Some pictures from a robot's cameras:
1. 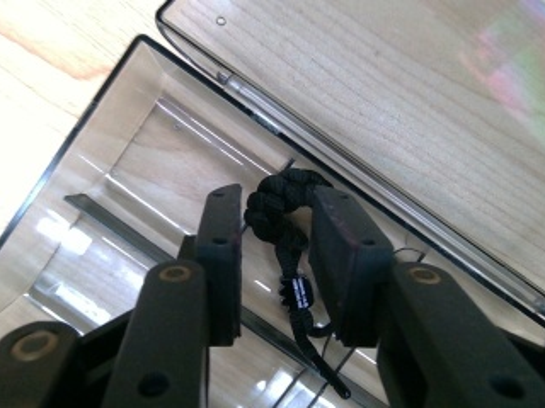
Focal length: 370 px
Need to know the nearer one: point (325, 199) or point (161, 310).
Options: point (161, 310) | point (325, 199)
point (161, 310)

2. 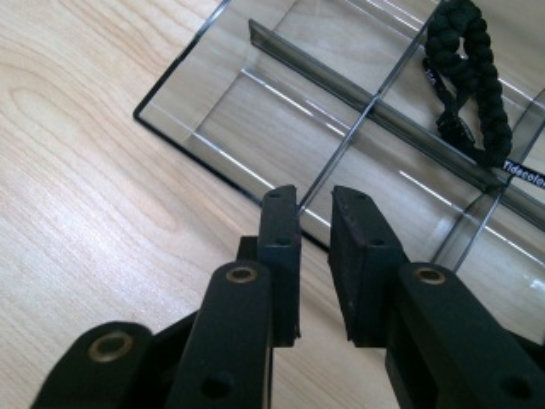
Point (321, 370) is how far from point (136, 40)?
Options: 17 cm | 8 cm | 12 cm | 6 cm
17 cm

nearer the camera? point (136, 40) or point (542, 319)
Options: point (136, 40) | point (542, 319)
point (542, 319)

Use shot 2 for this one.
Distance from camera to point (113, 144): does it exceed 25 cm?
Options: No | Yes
No

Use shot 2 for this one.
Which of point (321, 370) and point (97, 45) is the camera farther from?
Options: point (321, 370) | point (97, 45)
point (97, 45)

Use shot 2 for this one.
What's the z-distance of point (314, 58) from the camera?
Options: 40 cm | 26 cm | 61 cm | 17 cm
17 cm

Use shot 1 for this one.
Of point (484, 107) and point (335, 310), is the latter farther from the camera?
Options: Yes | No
No

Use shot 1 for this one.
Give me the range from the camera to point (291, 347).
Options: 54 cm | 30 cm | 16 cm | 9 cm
16 cm

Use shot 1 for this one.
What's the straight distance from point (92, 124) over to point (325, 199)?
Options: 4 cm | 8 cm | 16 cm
8 cm

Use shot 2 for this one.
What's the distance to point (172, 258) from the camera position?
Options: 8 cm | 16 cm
16 cm

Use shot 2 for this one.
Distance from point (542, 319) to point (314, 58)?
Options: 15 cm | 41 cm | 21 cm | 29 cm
15 cm

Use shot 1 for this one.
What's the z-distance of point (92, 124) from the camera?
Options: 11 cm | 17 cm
11 cm

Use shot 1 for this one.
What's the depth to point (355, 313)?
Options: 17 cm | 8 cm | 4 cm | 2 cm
8 cm

